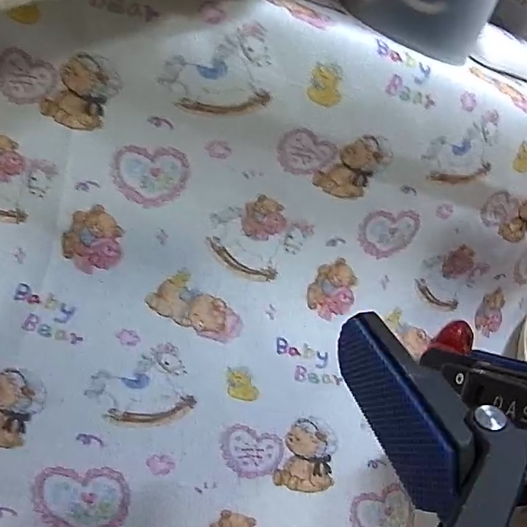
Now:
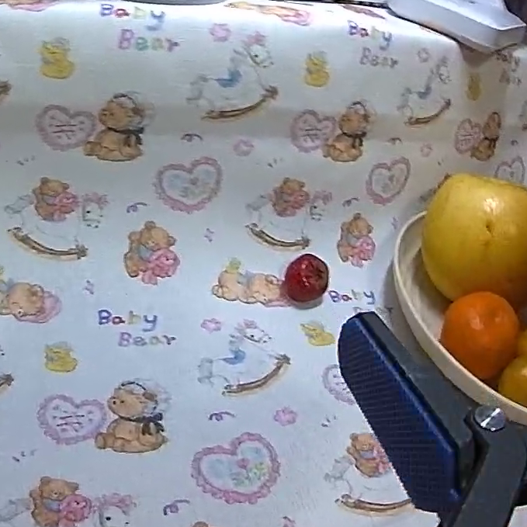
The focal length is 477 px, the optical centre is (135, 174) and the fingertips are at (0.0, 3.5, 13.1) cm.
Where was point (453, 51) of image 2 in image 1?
out of view
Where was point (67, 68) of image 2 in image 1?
[332, 97]
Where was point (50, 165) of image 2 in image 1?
[274, 185]
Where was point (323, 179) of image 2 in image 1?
[488, 252]
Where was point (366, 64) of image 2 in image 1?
out of view
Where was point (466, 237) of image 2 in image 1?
out of view
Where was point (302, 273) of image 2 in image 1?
[455, 338]
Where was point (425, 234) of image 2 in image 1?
out of view
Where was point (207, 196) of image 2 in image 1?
[397, 246]
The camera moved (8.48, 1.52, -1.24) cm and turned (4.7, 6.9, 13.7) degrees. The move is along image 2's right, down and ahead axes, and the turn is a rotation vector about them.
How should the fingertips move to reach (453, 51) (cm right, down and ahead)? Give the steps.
In image 1: out of view, so can't triangulate
Depth ≈ 24.2 cm
Right of the camera ≈ 19.9 cm
Down from the camera ≈ -7.7 cm
Offset = (right, down, depth) − fingertips = (19.9, -7.7, 24.2) − (0.0, 3.5, 13.1) = (19.9, -11.2, 11.1) cm
Between the fingers? no
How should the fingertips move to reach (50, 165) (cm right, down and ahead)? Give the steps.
In image 1: (274, 185)
Lens distortion: small
Without the rotation = (274, 185) rotated by (-4.7, -6.9, -13.7) degrees = (218, 197)
Disparity in x = 218 − 50 = 168 px
Pixels from centre = 218 − 135 = 83 px
Depth = (focal length × move right − pixels from centre × move ahead) ÷ disparity = (477 × 8.48 − 83 × (-1.24)) ÷ 168 = (4044.96 − (-102.92)) ÷ 168 = 4147.88 ÷ 168 = 24.7 cm
Right of the camera = (x − centre x) × depth ÷ focal length = (50 − 135) × 24.7 ÷ 477 = -4.4 cm
Down from the camera = (y − centre y) × depth ÷ focal length = (165 − 174) × 24.7 ÷ 477 = -0.5 cm
Offset = (right, down, depth) − fingertips = (-4.4, -0.5, 24.7) − (0.0, 3.5, 13.1) = (-4.4, -4.0, 11.6) cm
Between the fingers? no
